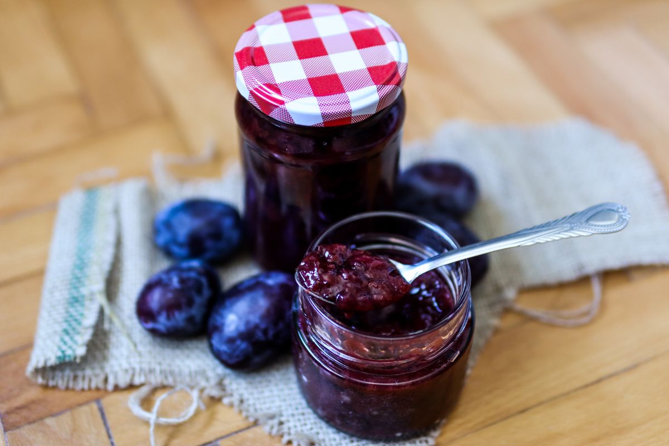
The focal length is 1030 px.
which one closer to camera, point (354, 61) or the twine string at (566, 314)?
point (354, 61)

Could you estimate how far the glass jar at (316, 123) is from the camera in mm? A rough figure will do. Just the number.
378

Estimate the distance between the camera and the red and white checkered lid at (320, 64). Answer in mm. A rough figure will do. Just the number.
395

